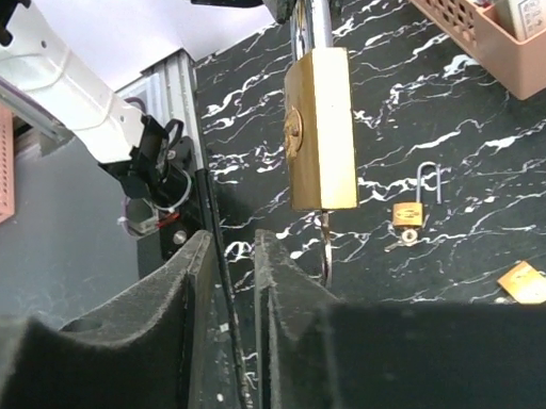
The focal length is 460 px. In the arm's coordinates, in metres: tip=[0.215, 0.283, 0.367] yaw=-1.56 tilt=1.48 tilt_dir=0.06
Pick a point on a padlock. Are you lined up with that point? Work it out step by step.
Padlock: pixel (320, 140)
Where the gripper would land if it went straight down: (422, 403)
Error right in the picture ~ 0.042 m (measured parallel to the ground, though from here the point appears left of the landing spot)
Error up in the picture ~ 0.003 m
Picture right, in the arm's axes = (cos(yaw), sin(yaw)) = (cos(-1.56), sin(-1.56)) = (0.011, -1.000)
Picture up, in the arm's axes = (-sin(yaw), cos(yaw)) = (1.000, 0.011)
Move = error right * picture right + error up * picture up = 0.042 * (0.011, -1.000) + 0.003 * (1.000, 0.011) = (0.003, -0.042) m
Target = tip + move = (0.215, 0.283) + (0.003, -0.042) = (0.218, 0.241) m
Distance to move = sqrt(0.003**2 + (-0.042)**2) = 0.042 m
Lined up (within 0.02 m)? 0.042 >= 0.02, so no
